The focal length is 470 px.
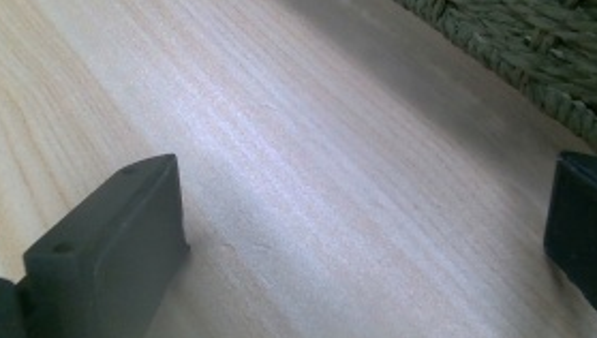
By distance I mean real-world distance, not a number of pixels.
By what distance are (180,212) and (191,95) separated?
3.8 centimetres

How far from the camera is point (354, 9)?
134 mm

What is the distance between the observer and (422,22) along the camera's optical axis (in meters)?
0.129

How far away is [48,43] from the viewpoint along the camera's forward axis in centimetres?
13.5

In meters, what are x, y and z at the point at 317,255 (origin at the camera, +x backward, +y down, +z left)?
(-0.102, 0.019, -0.004)

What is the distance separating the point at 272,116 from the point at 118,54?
1.93 inches

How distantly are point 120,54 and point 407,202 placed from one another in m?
0.088

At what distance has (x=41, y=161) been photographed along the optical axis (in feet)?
0.385

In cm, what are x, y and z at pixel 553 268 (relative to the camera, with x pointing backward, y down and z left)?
(-9.7, 2.1, -5.5)

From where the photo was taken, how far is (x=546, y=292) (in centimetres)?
9.5

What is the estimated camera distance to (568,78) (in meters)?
0.101

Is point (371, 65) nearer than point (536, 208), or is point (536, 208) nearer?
point (536, 208)

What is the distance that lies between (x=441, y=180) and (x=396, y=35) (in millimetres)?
46

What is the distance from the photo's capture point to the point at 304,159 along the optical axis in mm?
113

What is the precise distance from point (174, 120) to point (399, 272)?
0.067m

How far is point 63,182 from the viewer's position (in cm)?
11.4

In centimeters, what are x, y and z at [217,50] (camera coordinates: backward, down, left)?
(-13.0, -3.3, 2.2)

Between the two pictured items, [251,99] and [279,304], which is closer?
[279,304]

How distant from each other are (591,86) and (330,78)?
0.061 m

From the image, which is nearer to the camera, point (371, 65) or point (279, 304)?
point (279, 304)

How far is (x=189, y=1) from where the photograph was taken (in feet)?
0.456
